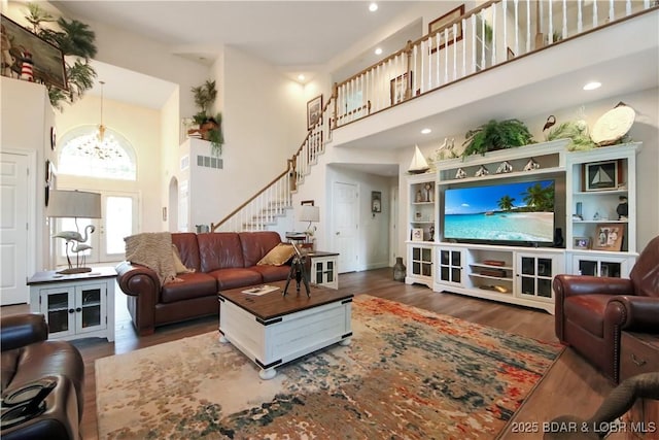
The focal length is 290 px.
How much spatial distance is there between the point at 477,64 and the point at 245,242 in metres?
4.34

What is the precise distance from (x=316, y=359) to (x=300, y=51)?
6.84m

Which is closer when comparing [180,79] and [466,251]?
[466,251]

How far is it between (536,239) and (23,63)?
290 inches

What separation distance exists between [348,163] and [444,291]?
116 inches

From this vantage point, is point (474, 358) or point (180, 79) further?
point (180, 79)

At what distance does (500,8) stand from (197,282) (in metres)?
5.43

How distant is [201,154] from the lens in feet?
20.3

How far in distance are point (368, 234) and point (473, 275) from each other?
287cm

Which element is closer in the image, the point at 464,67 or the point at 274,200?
the point at 464,67

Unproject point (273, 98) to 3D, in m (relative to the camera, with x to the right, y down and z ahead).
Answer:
(-1.45, -3.13, 7.36)

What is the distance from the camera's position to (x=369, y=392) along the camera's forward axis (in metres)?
1.88

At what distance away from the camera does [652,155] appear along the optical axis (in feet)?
10.4

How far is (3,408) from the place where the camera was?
2.61 ft

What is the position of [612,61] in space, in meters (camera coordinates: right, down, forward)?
(2.63, -1.47, 2.65)

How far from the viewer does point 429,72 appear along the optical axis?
14.1 ft

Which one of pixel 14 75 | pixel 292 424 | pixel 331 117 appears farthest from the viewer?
pixel 331 117

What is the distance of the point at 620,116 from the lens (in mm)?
3148

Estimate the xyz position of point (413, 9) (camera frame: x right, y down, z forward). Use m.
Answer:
(1.60, -4.01, 5.45)

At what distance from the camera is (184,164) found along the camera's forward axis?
6.40m

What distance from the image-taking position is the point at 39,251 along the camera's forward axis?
3.95 meters

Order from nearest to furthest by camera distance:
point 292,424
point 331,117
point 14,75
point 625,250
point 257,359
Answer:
point 292,424, point 257,359, point 625,250, point 14,75, point 331,117

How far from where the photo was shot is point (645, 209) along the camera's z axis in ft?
10.6
